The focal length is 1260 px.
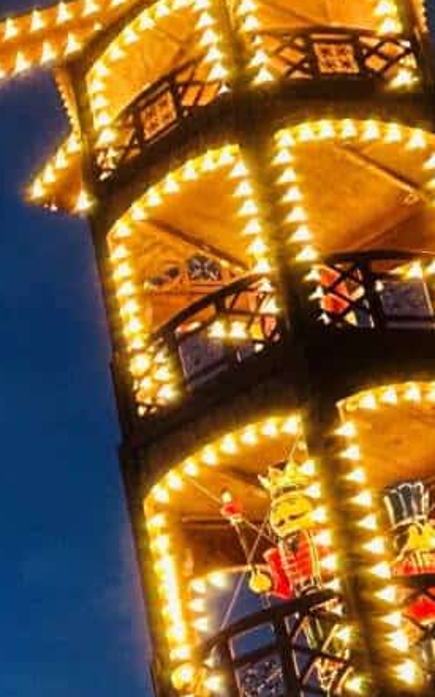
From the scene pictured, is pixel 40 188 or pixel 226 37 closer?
pixel 226 37

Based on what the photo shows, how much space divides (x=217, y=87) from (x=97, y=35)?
222 centimetres

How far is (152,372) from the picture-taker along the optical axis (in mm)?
14521

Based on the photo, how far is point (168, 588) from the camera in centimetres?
1370

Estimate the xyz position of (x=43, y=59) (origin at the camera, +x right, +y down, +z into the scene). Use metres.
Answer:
(-2.47, -4.08, 18.68)

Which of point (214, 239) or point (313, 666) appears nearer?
point (313, 666)

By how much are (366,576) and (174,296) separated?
254 inches

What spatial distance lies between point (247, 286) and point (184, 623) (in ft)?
12.2

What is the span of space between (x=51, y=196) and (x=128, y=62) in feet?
9.70

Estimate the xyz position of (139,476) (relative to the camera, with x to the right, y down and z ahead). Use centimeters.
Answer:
(-86, 141, 1392)

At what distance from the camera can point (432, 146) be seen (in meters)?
15.2

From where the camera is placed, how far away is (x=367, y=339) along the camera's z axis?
13037 millimetres

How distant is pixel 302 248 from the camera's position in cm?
1379

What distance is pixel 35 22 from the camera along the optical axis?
18452mm

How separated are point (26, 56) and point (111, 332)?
5294 millimetres

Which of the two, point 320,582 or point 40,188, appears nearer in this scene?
point 320,582

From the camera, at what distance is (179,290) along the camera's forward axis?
54.6 ft

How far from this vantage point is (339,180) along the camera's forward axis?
15.8 metres

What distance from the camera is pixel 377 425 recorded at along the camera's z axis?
13641mm

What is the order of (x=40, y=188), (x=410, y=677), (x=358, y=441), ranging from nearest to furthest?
1. (x=410, y=677)
2. (x=358, y=441)
3. (x=40, y=188)

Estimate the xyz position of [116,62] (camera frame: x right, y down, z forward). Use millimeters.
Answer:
(-1335, -3768, 17384)

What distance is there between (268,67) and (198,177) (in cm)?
163

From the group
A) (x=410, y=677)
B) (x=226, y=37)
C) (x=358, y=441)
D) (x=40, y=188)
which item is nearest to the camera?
(x=410, y=677)
